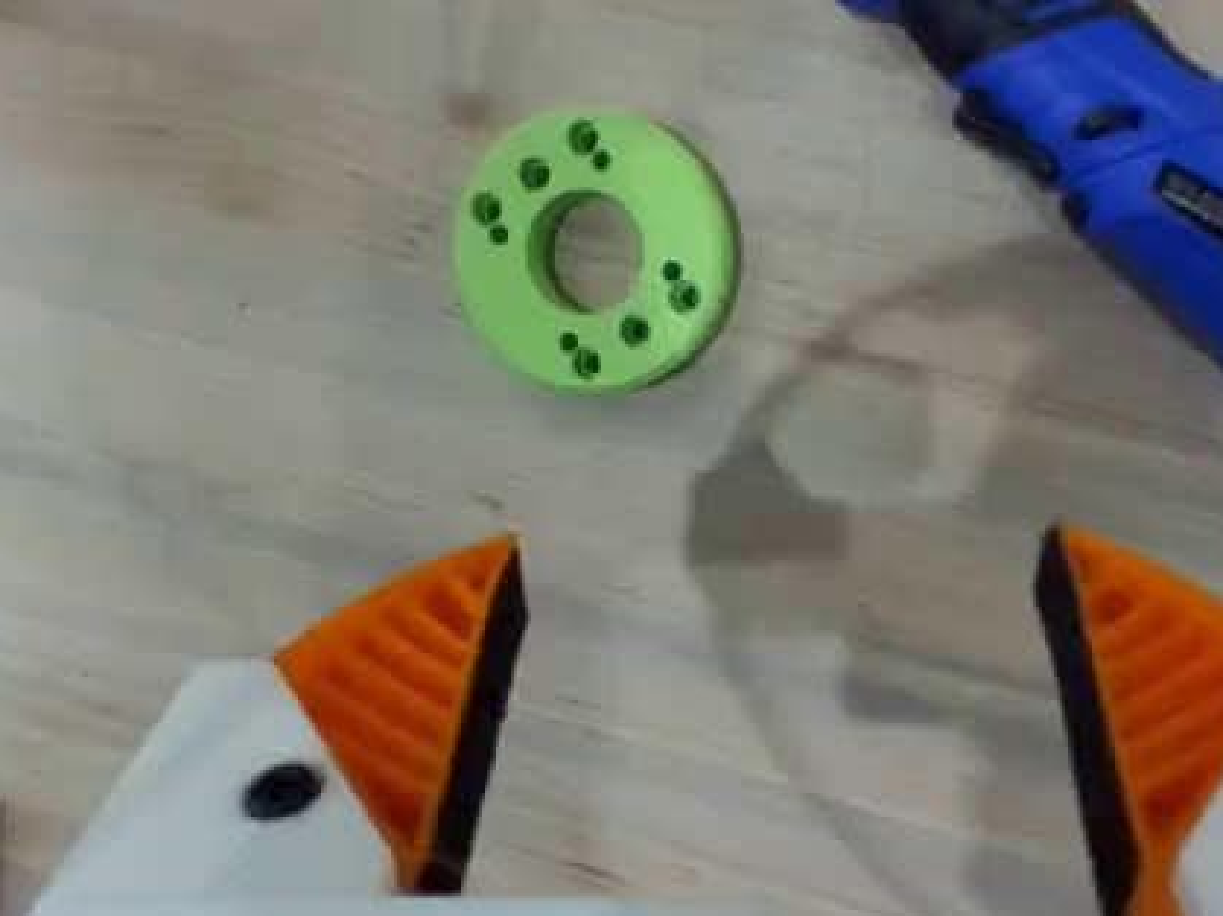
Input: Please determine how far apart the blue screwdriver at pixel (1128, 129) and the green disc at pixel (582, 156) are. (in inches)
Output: I'd say 6.3 inches.
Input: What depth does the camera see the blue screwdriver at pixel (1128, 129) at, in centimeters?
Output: It's about 28.6 centimeters away.
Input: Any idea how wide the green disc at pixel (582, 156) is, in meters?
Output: 0.091 meters wide.
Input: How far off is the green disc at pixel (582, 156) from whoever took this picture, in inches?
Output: It's about 13.0 inches away.
